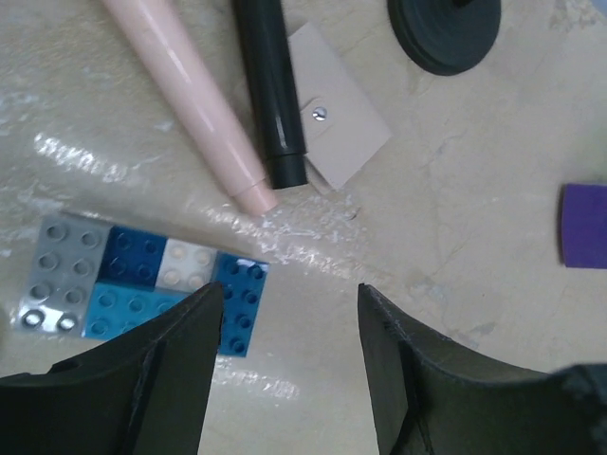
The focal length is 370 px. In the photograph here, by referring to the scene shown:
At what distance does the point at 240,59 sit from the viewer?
25.9 centimetres

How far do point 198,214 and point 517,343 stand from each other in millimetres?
356

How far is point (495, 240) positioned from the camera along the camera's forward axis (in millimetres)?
369

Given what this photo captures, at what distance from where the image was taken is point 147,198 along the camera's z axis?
0.245m

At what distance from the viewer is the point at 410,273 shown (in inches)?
13.08

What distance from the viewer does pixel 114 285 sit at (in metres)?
0.206

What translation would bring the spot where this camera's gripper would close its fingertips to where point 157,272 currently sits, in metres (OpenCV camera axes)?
(-0.087, 0.002, 0.082)

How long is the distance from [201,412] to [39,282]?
0.436 feet

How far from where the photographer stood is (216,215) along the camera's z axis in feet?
0.862

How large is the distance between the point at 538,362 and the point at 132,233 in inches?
17.07

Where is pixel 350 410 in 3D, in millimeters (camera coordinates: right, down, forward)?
(35, 157, 319)

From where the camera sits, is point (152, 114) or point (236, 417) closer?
point (152, 114)

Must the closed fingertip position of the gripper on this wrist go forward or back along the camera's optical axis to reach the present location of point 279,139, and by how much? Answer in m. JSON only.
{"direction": "forward", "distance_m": 0.085}

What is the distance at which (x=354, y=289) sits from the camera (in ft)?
1.020

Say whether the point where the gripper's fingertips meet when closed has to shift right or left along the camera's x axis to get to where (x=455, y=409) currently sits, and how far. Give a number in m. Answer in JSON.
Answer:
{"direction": "right", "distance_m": 0.030}

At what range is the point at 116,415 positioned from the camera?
2.54 inches

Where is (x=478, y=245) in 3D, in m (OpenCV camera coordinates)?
(0.166, 0.015, 0.361)

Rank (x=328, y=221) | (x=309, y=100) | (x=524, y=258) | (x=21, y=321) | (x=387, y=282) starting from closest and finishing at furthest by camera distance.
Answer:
(x=21, y=321) < (x=309, y=100) < (x=328, y=221) < (x=387, y=282) < (x=524, y=258)

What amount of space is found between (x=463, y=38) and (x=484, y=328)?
275 mm

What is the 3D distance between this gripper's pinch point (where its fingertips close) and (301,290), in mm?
146

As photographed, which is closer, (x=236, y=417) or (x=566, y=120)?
(x=236, y=417)

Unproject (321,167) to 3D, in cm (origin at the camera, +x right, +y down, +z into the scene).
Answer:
(0.9, -4.7, 27.3)

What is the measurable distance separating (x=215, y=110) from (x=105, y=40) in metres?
0.082

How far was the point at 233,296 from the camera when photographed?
231 millimetres

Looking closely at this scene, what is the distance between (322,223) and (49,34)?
0.213 meters

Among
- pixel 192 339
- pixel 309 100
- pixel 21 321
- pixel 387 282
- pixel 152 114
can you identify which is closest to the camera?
pixel 192 339

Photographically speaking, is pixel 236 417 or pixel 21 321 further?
pixel 236 417
